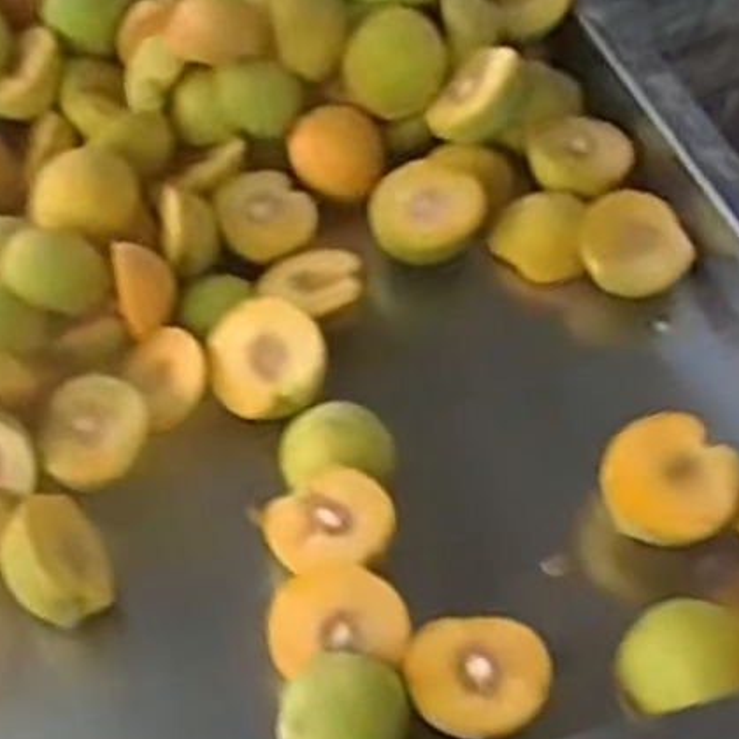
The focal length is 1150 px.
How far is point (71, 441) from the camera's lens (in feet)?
1.903

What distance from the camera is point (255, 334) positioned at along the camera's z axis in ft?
2.026

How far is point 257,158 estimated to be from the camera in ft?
2.403

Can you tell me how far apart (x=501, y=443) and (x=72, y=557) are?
0.298m

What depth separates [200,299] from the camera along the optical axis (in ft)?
2.154

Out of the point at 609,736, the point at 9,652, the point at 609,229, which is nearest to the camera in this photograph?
the point at 609,736

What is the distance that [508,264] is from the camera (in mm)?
709

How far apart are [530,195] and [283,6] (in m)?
0.183

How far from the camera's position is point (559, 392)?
2.301ft

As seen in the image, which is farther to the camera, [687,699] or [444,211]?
[444,211]

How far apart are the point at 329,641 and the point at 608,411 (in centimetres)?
25.9

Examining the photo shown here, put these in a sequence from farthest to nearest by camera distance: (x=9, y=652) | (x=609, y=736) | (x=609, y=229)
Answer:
(x=609, y=229)
(x=9, y=652)
(x=609, y=736)

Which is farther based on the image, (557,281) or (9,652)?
(557,281)

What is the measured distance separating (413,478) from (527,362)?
10.2cm

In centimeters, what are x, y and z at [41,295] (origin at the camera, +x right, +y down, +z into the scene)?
(-18.2, -4.0, 63.6)

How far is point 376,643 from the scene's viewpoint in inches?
19.63

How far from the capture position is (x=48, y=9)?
29.80 inches

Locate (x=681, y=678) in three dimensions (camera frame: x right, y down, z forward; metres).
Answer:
(0.133, 0.132, 0.492)

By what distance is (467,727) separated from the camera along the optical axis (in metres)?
0.471

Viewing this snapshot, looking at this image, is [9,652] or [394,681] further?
[9,652]

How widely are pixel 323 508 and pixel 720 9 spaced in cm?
94.6

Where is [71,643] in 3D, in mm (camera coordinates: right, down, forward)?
(-147, 135, 547)

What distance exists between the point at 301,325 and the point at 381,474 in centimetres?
9.8
